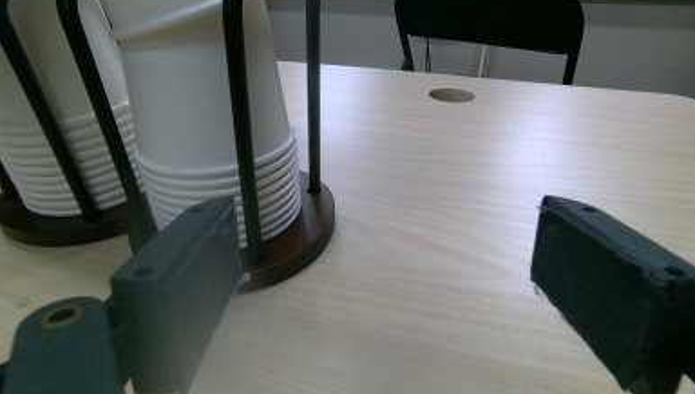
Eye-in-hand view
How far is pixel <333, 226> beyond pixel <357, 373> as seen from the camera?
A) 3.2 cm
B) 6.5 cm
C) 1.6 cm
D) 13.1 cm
B) 6.5 cm
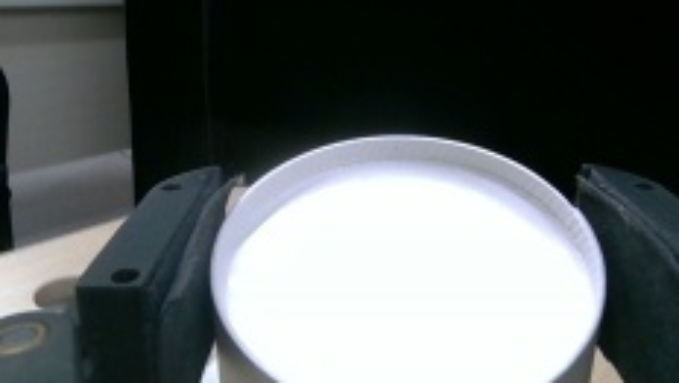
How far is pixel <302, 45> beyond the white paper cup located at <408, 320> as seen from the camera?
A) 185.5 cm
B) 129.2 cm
B) 129.2 cm
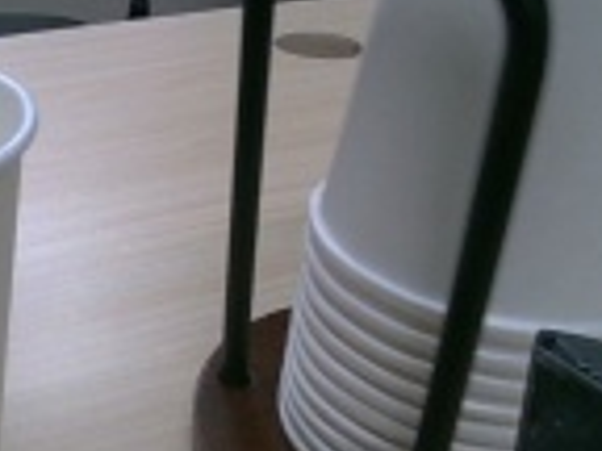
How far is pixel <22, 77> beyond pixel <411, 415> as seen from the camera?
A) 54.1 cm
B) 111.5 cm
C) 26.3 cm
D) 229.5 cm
C) 26.3 cm
